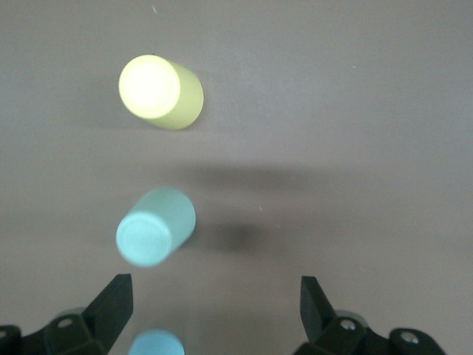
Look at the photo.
**Question:** Using a camera frame where z increases straight out from the lens, is the z value of the yellow cup at (160, 91) smaller than that of the blue cup at (155, 343)?
**Answer:** yes

**Question:** Which way should the gripper move sideways to back away from the blue cup at (155, 343), left or right, from the camera's view?
**Answer:** right

**Question:** If this image loads line by line from the bottom up, which of the mint cup at (154, 228) or the blue cup at (155, 343) appears on screen first?
**Answer:** the blue cup

**Question:** Imagine arms parked at each side of the frame. Which arm, left or right, would need to stretch less to reach the mint cup at (154, 228)?
**Answer:** left

**Question:** Which side of centre, left or right, is the only one the mint cup at (154, 228) is absent from?
**Answer:** right

